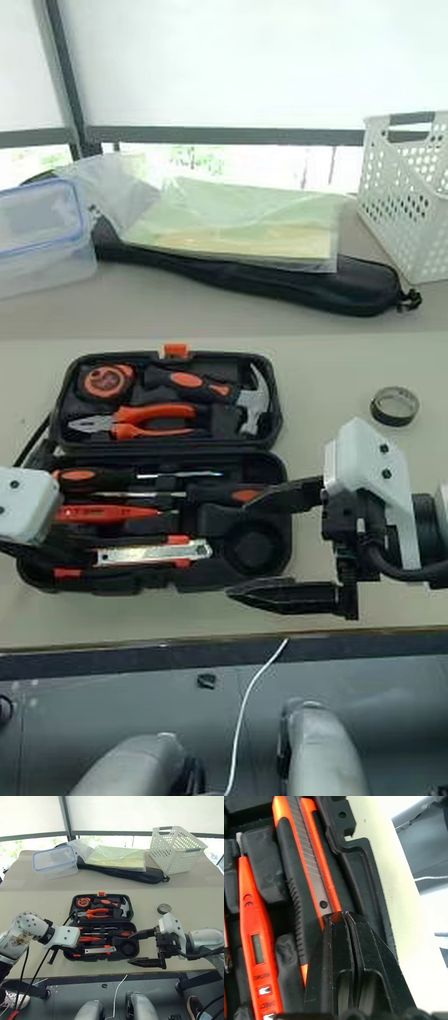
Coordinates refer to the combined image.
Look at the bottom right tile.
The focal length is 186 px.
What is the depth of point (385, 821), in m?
0.14
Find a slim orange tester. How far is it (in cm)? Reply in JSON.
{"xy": [255, 936], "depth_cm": 10.6}
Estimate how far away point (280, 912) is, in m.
0.12
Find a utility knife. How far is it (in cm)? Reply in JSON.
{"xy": [306, 866], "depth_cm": 10.9}
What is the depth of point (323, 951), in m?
0.07
